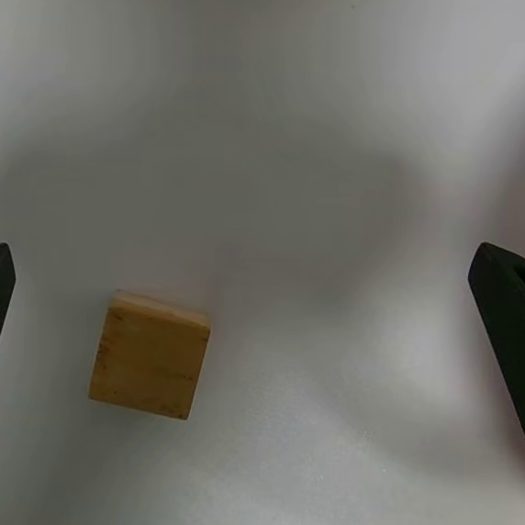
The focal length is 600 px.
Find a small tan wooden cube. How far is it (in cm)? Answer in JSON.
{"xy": [148, 367], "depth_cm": 14.2}
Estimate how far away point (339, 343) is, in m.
0.17
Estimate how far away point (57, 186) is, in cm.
16.2
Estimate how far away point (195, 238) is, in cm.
16.5
